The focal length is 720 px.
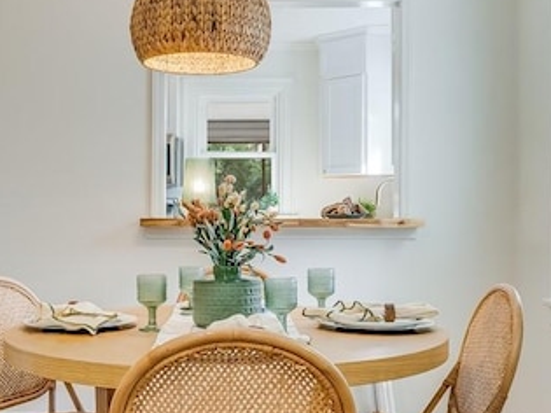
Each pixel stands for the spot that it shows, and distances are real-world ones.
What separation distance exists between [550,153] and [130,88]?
6.03 feet

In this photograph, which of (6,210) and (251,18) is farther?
(6,210)

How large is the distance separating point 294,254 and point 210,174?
2.22 ft

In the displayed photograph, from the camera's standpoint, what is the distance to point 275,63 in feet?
19.6

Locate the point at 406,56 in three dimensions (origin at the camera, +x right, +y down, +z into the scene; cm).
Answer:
(59, -68, 343)

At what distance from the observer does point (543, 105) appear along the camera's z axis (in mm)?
3182

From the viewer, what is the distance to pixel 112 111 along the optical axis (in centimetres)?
333

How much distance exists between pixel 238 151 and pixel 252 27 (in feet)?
12.9

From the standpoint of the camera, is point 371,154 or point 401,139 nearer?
point 401,139

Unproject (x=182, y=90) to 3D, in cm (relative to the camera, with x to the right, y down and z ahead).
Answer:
(-76, -93, 586)

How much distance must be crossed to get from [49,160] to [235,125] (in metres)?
2.83

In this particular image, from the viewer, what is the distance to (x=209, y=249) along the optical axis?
71.7 inches

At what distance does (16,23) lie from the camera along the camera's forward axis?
3.31 meters

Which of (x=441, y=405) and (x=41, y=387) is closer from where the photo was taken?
(x=41, y=387)

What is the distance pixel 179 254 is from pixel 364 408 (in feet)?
3.72

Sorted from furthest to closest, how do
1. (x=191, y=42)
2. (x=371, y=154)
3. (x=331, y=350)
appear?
(x=371, y=154) > (x=191, y=42) > (x=331, y=350)

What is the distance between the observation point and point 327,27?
17.9 ft

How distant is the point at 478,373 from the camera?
182cm

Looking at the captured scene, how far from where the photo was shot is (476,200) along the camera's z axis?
3.43 meters

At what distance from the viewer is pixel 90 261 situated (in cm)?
330

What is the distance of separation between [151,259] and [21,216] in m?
0.64

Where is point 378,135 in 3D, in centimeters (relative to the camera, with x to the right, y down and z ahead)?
(74, -51, 538)

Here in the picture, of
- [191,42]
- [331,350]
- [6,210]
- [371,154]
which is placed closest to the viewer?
[331,350]
